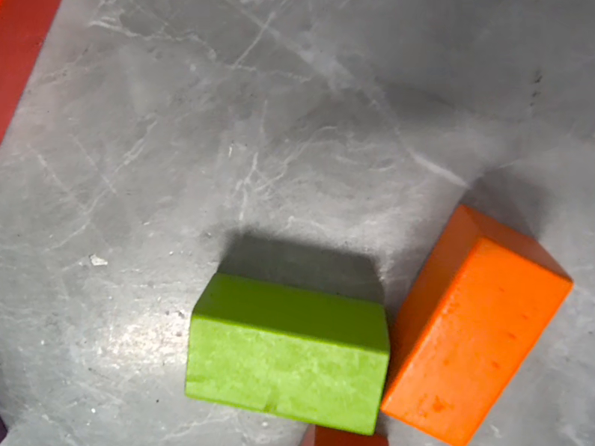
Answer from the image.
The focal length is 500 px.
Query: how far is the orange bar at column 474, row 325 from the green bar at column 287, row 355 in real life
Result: approximately 2.2 inches
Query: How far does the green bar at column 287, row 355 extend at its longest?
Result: approximately 2.4 inches
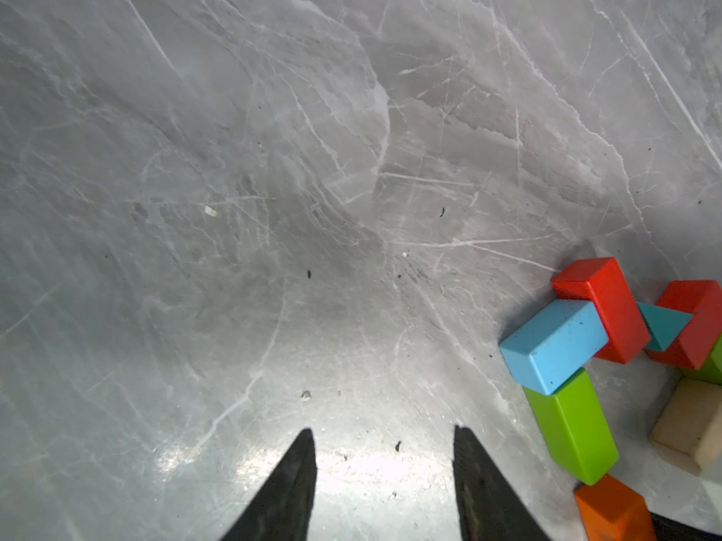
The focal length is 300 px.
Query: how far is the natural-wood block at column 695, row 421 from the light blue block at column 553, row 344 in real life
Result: approximately 5.9 inches
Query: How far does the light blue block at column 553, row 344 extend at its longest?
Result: approximately 2.5 inches
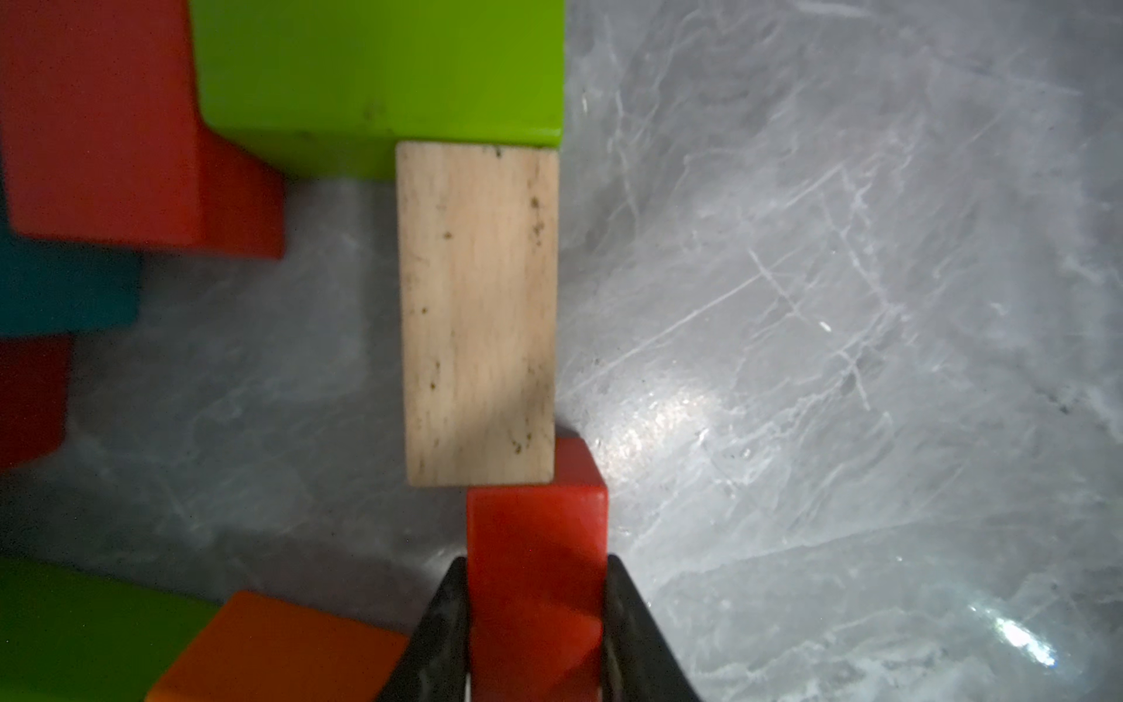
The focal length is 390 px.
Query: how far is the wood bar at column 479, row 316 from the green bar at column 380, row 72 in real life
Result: approximately 1.6 inches
